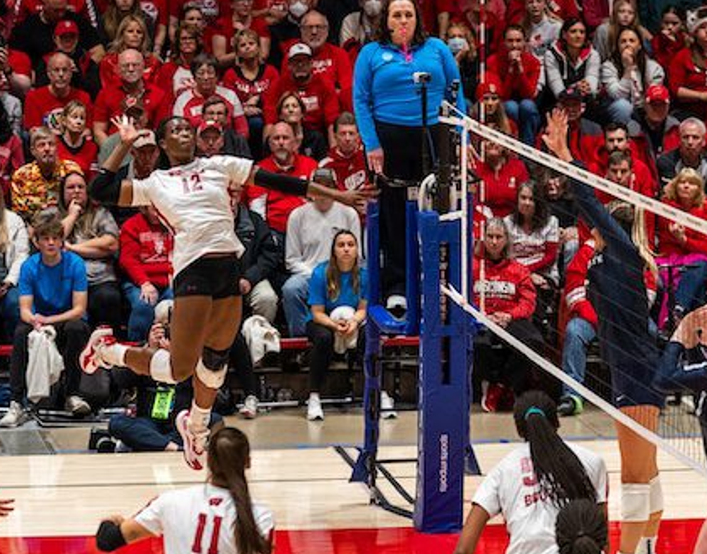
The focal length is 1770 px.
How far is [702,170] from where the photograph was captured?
15.9m

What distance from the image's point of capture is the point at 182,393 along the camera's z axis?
526 inches

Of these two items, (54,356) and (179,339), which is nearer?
(179,339)

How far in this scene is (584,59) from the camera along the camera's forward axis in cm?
1670

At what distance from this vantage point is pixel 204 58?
15.8 meters

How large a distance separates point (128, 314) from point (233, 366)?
1081 millimetres

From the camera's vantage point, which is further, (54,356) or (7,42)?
(7,42)

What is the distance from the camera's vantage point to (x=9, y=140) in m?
15.5

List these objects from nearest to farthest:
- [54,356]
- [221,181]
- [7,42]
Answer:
[221,181]
[54,356]
[7,42]

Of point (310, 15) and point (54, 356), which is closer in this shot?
point (54, 356)

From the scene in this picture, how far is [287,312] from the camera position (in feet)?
48.6

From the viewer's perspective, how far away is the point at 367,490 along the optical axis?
477 inches

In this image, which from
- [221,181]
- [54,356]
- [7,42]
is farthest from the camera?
[7,42]

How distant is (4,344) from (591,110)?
5894mm

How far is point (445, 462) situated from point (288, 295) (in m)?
4.19

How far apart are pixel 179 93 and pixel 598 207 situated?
757cm

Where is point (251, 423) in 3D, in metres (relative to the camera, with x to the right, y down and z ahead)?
(-0.82, 1.17, 14.13)

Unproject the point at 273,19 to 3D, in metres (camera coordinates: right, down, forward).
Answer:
(-0.78, -2.51, 17.34)

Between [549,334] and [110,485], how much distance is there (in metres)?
4.35

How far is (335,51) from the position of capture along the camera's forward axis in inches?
654

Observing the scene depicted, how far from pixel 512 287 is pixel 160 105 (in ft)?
12.2

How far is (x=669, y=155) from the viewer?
52.7 feet

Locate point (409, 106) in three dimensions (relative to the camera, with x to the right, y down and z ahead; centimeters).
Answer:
(36, -109, 1139)
